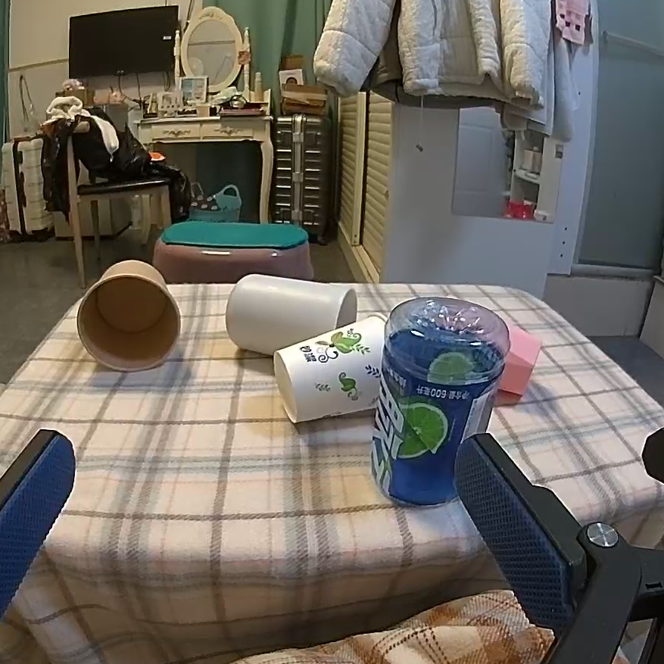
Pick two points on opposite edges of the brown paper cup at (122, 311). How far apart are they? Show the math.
True size ≈ 9.4 cm
Endpoints: (94, 283), (167, 356)
Size in the image = √((167 − 94)² + (356 − 283)²) = 103 px
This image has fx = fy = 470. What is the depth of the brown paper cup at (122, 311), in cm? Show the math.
Depth = focal length × true size / size in the image = 470 × 9.4 / 103 = 42.9 cm
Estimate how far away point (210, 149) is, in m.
2.580
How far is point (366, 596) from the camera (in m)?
0.225
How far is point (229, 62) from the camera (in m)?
2.507
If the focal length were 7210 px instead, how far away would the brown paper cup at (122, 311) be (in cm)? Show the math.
Depth = focal length × true size / size in the image = 7210 × 9.4 / 103 = 658.0 cm
